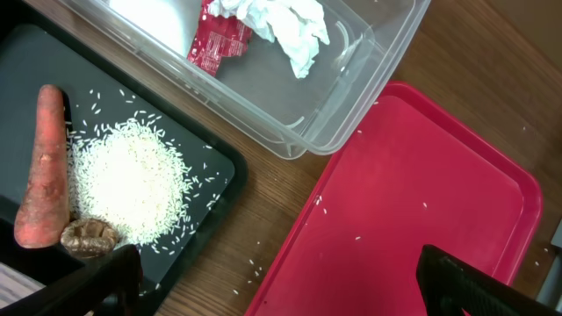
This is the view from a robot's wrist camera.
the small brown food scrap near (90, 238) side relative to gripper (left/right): Left.
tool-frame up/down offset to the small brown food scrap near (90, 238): Down: 10.4cm.
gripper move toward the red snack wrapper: Left: 5.8cm, then up: 5.9cm, then forward: 23.8cm.
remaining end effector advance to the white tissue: 25.2cm.
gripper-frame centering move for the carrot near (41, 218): Left: 20.3cm, then down: 7.8cm.
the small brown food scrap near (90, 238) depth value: 25.4cm.
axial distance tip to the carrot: 12.1cm.
